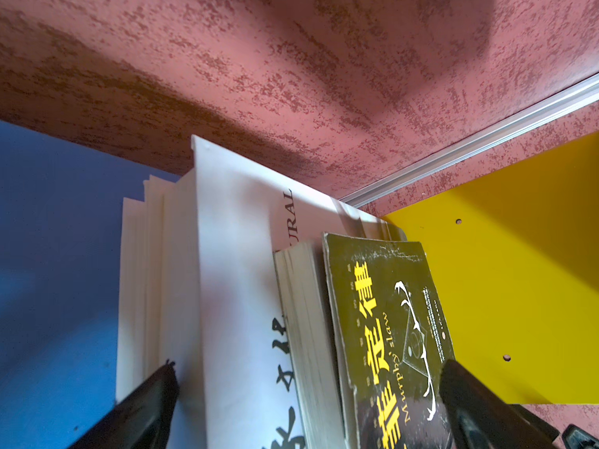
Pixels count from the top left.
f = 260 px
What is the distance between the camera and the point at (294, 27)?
Approx. 18.6 cm

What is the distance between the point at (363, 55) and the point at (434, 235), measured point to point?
Approx. 19.1 cm

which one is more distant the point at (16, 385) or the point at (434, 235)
The point at (434, 235)

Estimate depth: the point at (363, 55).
Approx. 23.0 cm

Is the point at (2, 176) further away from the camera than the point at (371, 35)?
No

